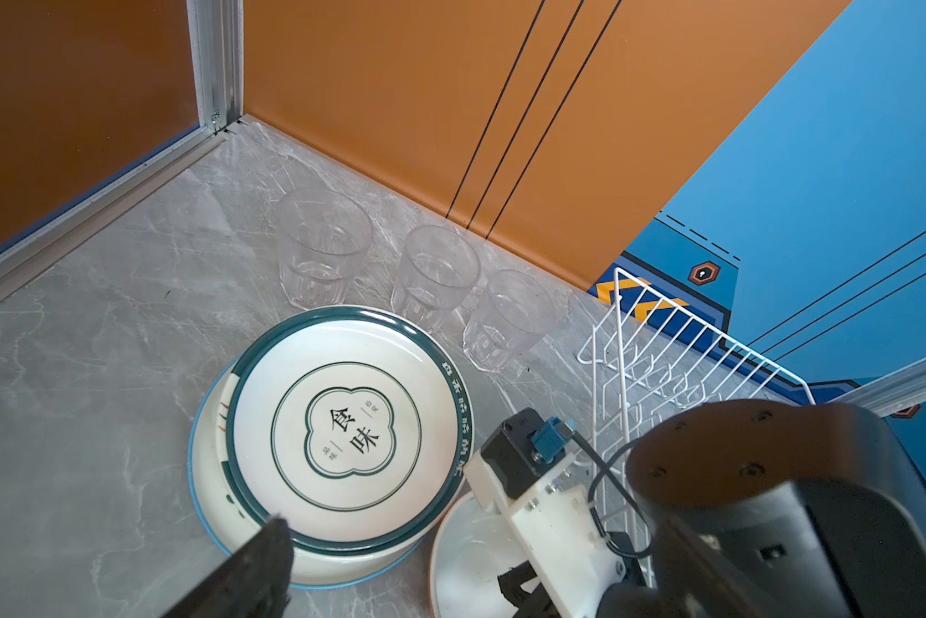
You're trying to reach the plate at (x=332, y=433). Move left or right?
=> left
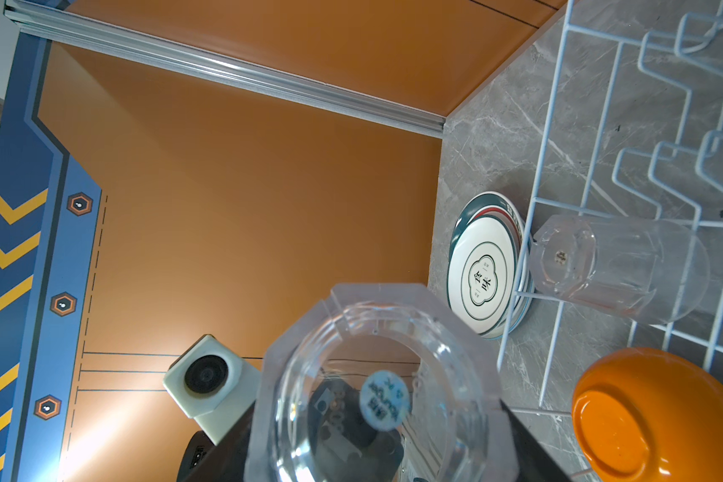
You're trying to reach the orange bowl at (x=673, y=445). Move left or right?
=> right
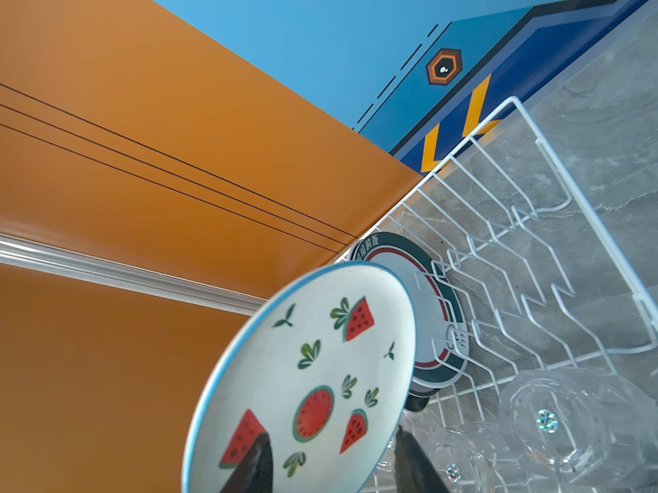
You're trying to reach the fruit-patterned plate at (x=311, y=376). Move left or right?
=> left
